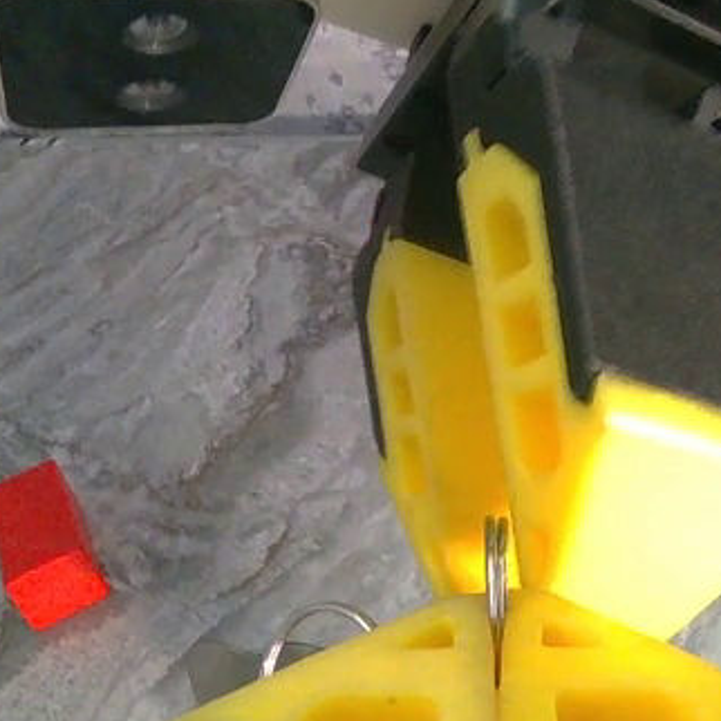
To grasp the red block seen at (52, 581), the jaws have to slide left.
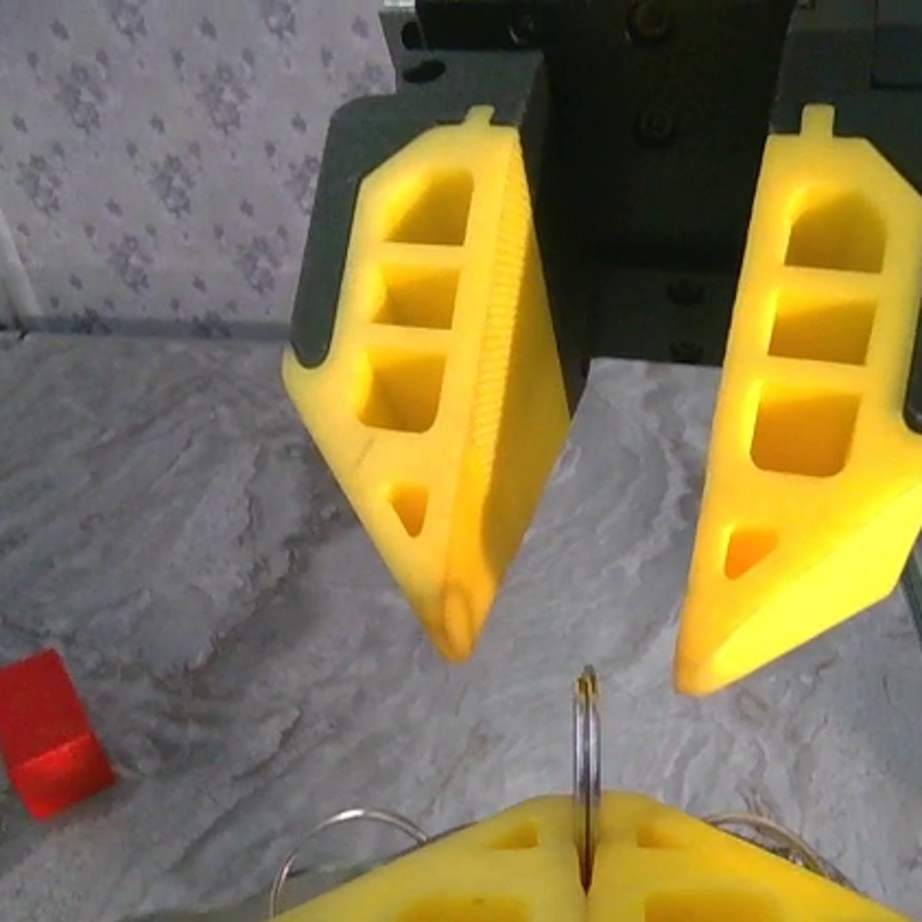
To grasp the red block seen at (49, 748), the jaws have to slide left.
